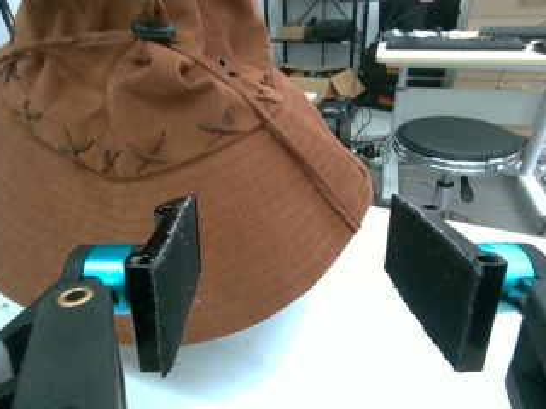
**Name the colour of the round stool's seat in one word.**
Black

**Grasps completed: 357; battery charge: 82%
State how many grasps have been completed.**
357 grasps have been completed.

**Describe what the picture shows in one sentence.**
A brown fabric hat with stitched details rests on a white surface in front of two black gripper jaws, with a round stool, a desk holding keyboards and some cardboard boxes in the background.

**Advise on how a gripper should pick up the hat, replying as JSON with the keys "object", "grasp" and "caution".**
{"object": "hat", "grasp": "pinch the edge of the brim between the two jaws", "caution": "lift slowly, as the soft fabric can fold and the cord may snag"}

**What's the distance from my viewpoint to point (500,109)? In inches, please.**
approx. 64.2 inches

